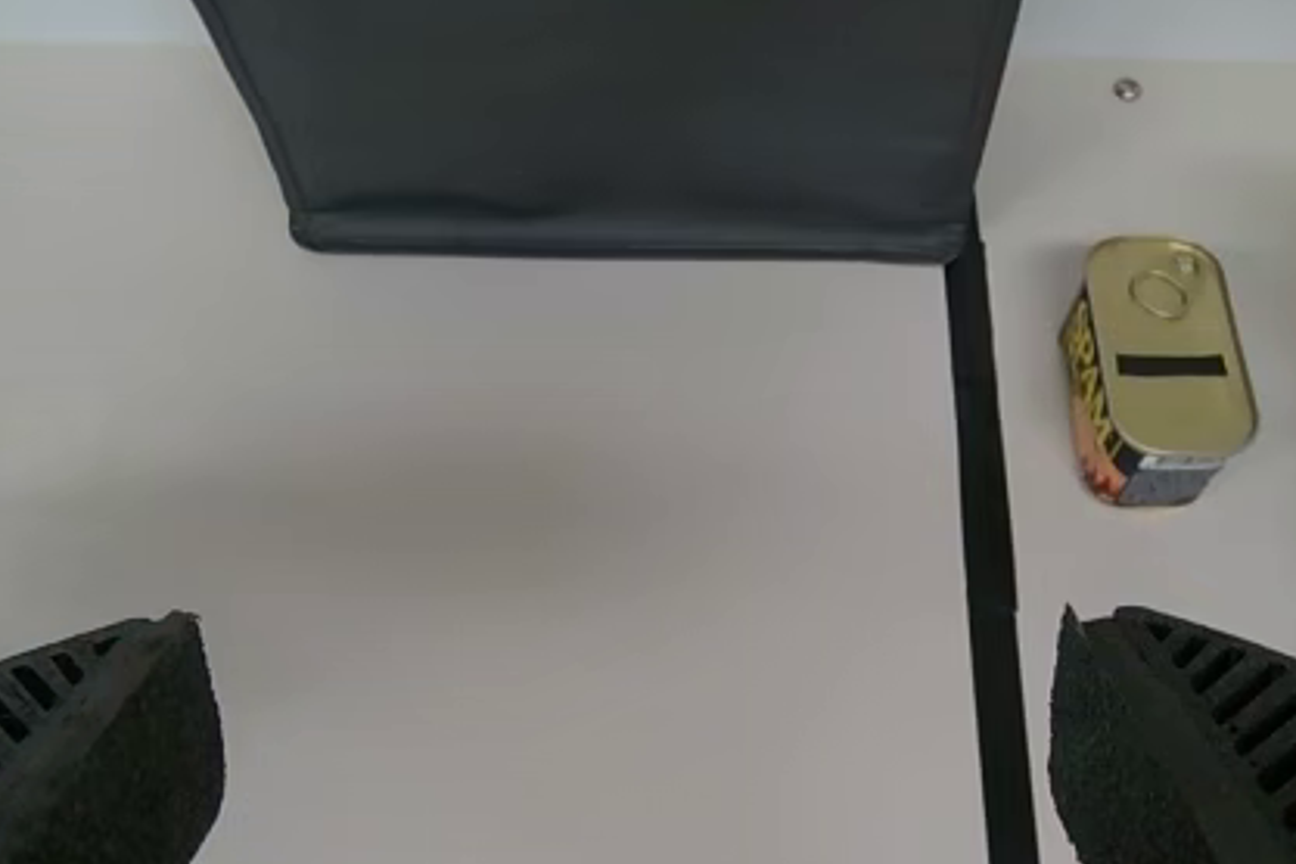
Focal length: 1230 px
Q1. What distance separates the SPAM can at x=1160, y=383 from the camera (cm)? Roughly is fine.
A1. 46 centimetres.

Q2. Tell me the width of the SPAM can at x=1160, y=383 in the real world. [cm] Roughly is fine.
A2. I'd say 6 centimetres.

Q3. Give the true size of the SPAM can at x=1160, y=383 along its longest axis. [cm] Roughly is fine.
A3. Somewhere around 11 centimetres.

